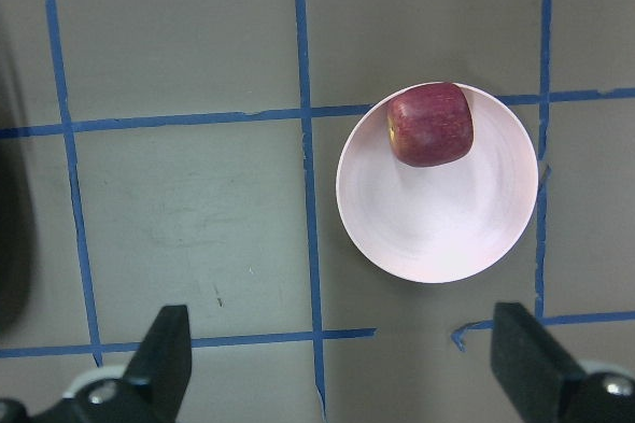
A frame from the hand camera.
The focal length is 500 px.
With sorted(objs, key=lambda o: o.x), would the apple appear before or after a detection at the image's centre column?
Answer:
after
When packing items in order from the camera's right side to its left side, would the gripper be packed before the apple?
Answer:
no
